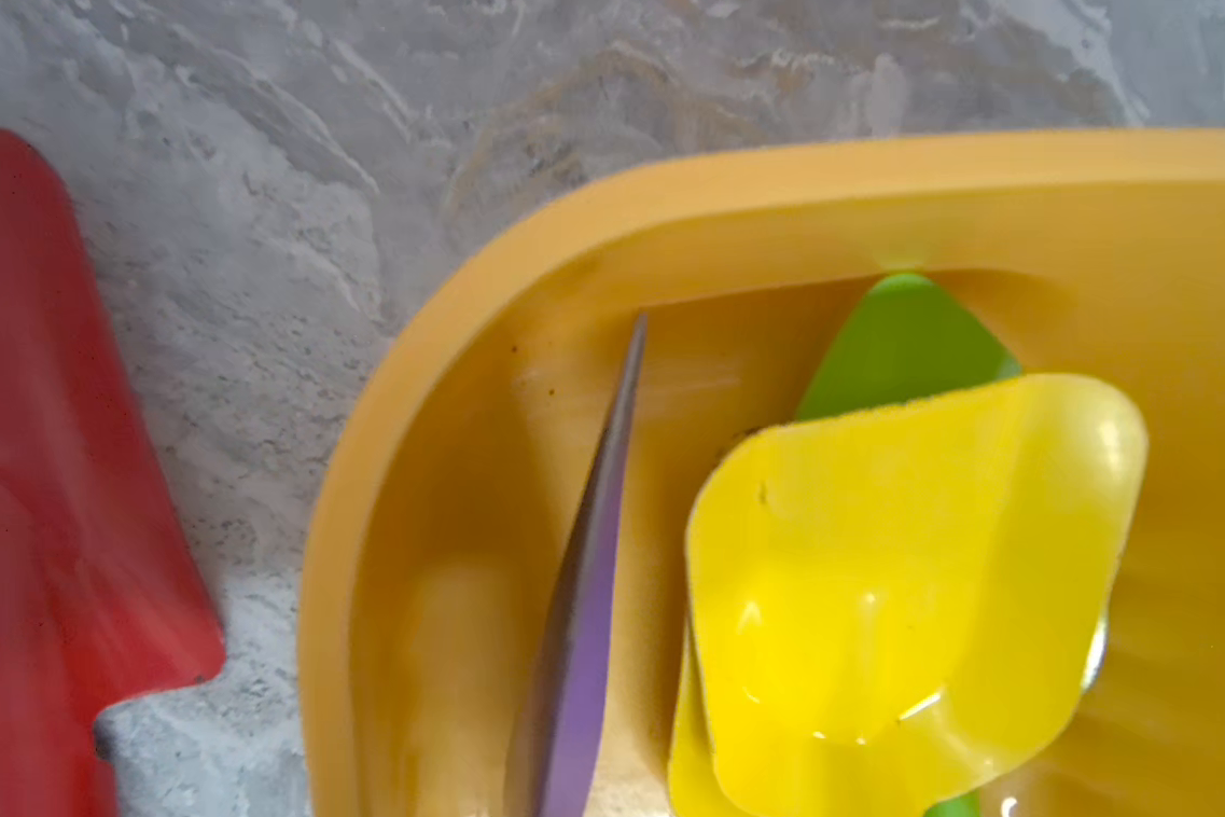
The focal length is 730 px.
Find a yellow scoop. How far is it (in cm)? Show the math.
Location: (904, 544)
Edge pixels: (688, 555), (1082, 671)
Size in pixels = √((1082 − 688)² + (671 − 555)²) = 411 px
Real size ≈ 7.7 cm
Distance = focal length × real size ÷ size in pixels = 730 × 7.7 ÷ 411 = 13.7 cm
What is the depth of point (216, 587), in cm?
13.5
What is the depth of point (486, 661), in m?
0.143
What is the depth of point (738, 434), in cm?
14.5
